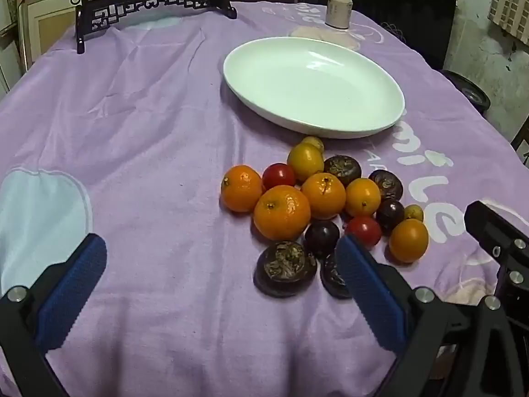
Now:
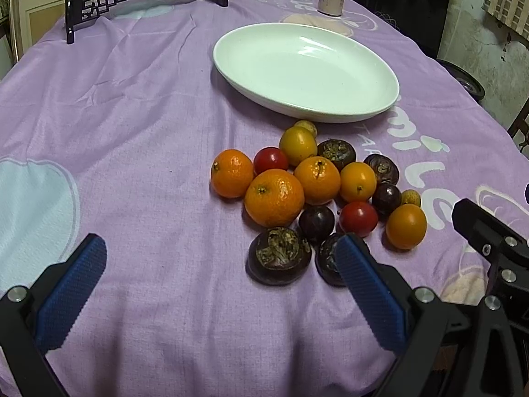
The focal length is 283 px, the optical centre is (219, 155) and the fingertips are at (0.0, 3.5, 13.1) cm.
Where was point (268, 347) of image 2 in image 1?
[273, 354]
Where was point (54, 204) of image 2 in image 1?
[66, 214]
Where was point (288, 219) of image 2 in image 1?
[295, 233]
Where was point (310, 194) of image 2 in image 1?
[317, 209]
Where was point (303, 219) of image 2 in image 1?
[309, 233]
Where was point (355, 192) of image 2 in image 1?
[360, 207]
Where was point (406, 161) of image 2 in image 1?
[410, 176]
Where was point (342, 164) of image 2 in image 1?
[348, 180]
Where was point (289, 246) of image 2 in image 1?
[295, 260]
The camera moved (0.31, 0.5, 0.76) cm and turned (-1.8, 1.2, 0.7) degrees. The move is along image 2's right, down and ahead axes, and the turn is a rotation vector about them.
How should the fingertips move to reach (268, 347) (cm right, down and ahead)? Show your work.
In image 1: (273, 354)
Lens distortion: too large to triangulate
Estimated depth ≈ 14.2 cm
Right of the camera ≈ 3.0 cm
Down from the camera ≈ 11.7 cm
From the fingertips = (right, down, depth) - fingertips = (3.0, 11.7, 14.2) - (0.0, 3.5, 13.1) = (3.0, 8.2, 1.1) cm
Between the fingers? no
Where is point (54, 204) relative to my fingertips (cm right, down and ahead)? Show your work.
In image 1: (66, 214)
Lens distortion: too large to triangulate
Estimated depth ≈ 21.6 cm
Right of the camera ≈ -14.6 cm
Down from the camera ≈ 4.4 cm
From the fingertips = (right, down, depth) - fingertips = (-14.6, 4.4, 21.6) - (0.0, 3.5, 13.1) = (-14.6, 0.9, 8.5) cm
Between the fingers? no
